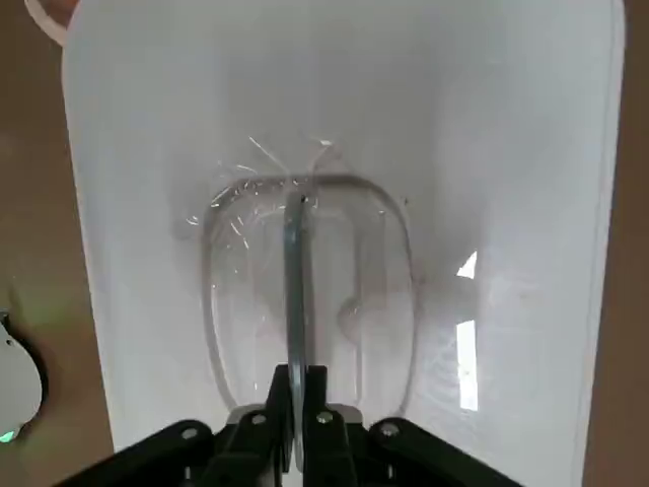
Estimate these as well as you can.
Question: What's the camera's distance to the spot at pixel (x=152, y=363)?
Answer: 163 mm

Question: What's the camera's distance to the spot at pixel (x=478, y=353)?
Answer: 141 mm

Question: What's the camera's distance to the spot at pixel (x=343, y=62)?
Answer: 138 mm

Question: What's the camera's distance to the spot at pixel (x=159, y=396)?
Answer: 162 mm

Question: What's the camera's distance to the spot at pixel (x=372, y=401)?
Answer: 148 mm

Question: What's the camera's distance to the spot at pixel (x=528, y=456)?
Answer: 142 mm

